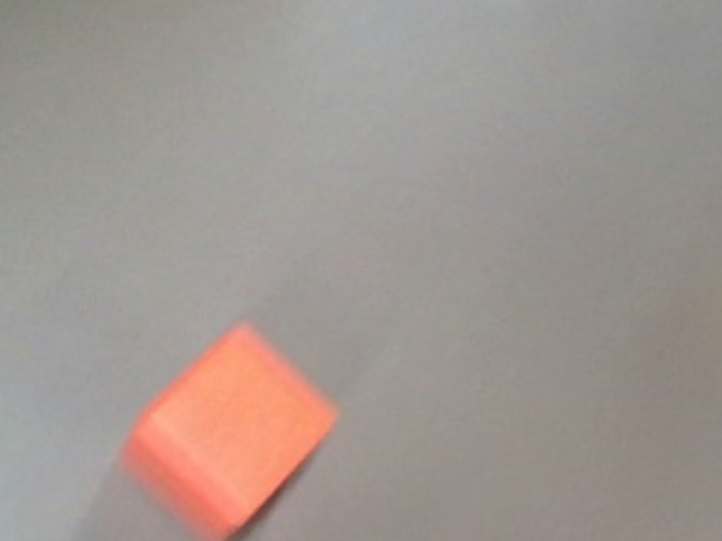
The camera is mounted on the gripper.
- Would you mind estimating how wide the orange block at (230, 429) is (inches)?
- I'd put it at 2.6 in.
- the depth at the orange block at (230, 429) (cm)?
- About 34.1 cm from the camera.
